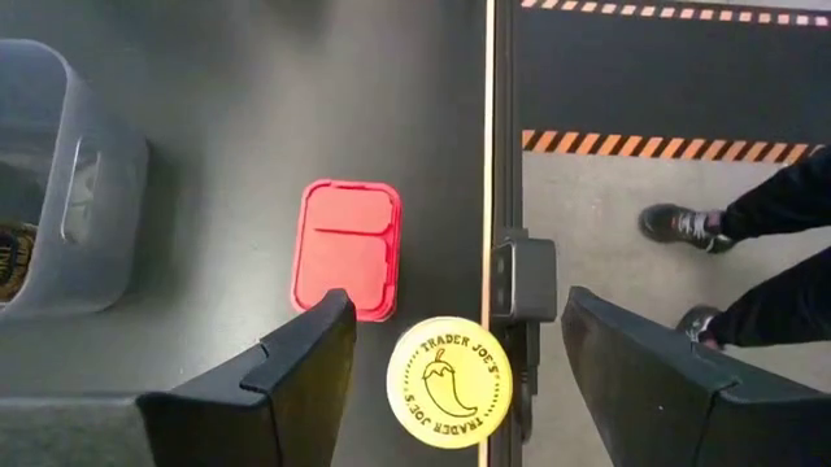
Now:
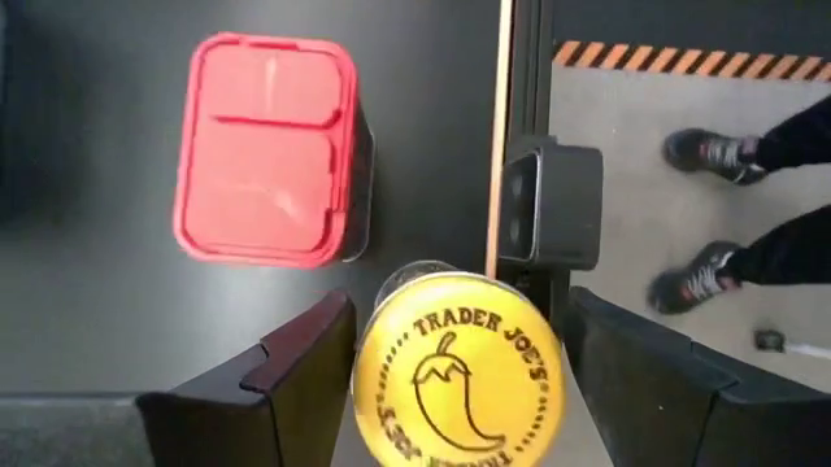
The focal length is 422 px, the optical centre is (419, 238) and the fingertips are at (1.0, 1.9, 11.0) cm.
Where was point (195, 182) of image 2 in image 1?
[303, 268]
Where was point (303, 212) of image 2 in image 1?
[370, 285]
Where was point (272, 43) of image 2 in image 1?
[350, 185]
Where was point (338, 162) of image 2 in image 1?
[390, 255]
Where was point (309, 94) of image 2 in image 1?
[373, 215]
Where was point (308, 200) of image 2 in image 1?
[373, 278]
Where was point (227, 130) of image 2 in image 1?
[324, 237]
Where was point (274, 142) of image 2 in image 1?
[352, 243]
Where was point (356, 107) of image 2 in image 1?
[399, 221]
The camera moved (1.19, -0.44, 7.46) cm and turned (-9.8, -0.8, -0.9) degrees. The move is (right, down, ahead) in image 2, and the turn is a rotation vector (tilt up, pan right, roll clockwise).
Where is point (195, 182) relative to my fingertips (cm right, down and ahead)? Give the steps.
Match in image 1: (303, 268)
Lens distortion: small
With the camera's turn undone = (303, 268) rotated by (9.8, 0.8, 0.9) degrees = (309, 194)
Parallax in x = 309 - 195 = 114 px
Pixels from centre = 309 - 419 = -110 px
Depth = (focal length * move right - pixels from centre * move ahead) / parallax = (422 * 1.19 - (-110) * 7.46) / 114 = (502.18 - (-820.6)) / 114 = 1322.78 / 114 = 11.6 cm
Right of the camera = (x - centre x) * depth / focal length = (195 - 419) * 11.6 / 422 = -6.2 cm
Down from the camera = (y - centre y) * depth / focal length = (182 - 238) * 11.6 / 422 = -1.5 cm
Offset = (right, down, depth) - fingertips = (-6.2, -1.5, 11.6) - (1.0, 1.9, 11.0) = (-7.2, -3.4, 0.6) cm
Between the fingers? no
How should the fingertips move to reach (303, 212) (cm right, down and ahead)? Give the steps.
Match in image 1: (370, 285)
Lens distortion: small
With the camera's turn undone = (370, 285) rotated by (9.8, 0.8, 0.9) degrees = (376, 212)
Parallax in x = 376 - 303 = 73 px
Pixels from centre = 376 - 419 = -43 px
Depth = (focal length * move right - pixels from centre * move ahead) / parallax = (422 * 1.19 - (-43) * 7.46) / 73 = (502.18 - (-320.78)) / 73 = 822.96 / 73 = 11.3 cm
Right of the camera = (x - centre x) * depth / focal length = (303 - 419) * 11.3 / 422 = -3.1 cm
Down from the camera = (y - centre y) * depth / focal length = (212 - 238) * 11.3 / 422 = -0.7 cm
Offset = (right, down, depth) - fingertips = (-3.1, -0.7, 11.3) - (1.0, 1.9, 11.0) = (-4.1, -2.6, 0.3) cm
Between the fingers? no
